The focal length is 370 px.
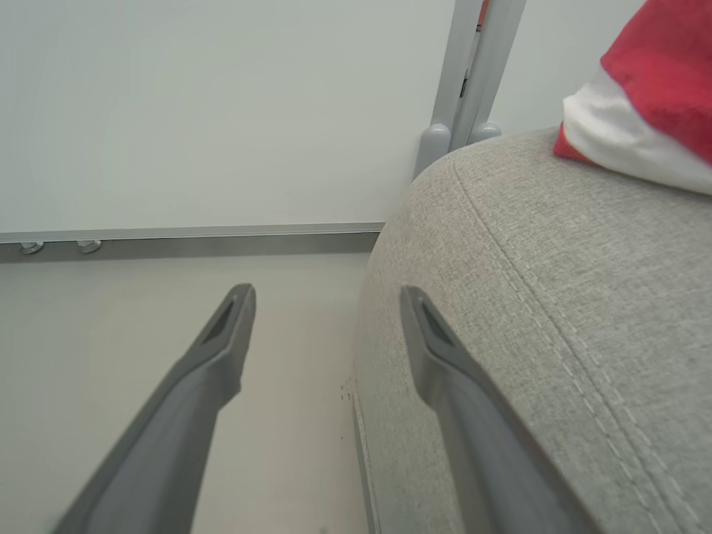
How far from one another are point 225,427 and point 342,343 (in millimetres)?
174

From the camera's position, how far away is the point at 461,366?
0.271 feet

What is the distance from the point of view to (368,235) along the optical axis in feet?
2.086

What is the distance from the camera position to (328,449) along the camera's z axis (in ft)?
1.250

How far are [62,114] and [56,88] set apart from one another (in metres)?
0.030

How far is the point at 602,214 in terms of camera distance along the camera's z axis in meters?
0.155

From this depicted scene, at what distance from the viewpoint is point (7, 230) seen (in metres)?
0.465

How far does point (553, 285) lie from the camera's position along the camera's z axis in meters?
0.141

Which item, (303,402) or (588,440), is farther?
(303,402)

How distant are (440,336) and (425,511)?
0.102m

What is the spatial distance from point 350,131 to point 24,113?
0.389 meters

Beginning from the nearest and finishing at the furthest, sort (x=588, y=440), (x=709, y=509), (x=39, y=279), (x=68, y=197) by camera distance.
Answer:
(x=709, y=509), (x=588, y=440), (x=68, y=197), (x=39, y=279)

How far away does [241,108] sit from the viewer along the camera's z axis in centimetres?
41.6

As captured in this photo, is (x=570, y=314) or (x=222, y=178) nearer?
(x=570, y=314)

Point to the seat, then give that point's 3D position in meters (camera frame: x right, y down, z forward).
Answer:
[581, 311], at (0.076, 0.015, 0.131)

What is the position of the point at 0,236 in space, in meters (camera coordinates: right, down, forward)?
(-0.528, -0.046, 0.470)

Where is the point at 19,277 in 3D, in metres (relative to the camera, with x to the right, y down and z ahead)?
(-0.527, 0.017, 0.503)

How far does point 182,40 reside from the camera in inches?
14.13
